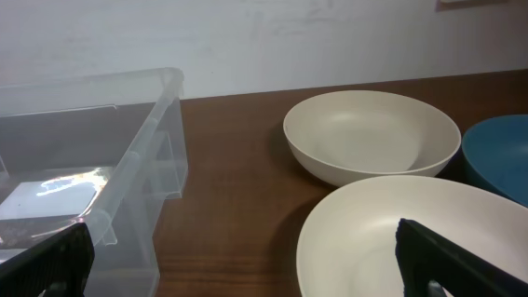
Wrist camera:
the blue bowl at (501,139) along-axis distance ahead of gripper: 10.3in
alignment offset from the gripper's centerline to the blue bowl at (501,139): right: 12.8in and down: 3.7in
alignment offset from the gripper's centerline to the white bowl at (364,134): right: 7.2in and down: 4.7in
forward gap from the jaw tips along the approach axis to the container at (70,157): 12.1in
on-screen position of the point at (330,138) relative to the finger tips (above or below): above
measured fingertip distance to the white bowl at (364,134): 15.4in
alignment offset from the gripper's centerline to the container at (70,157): left: 9.6in and down: 5.9in
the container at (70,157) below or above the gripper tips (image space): above
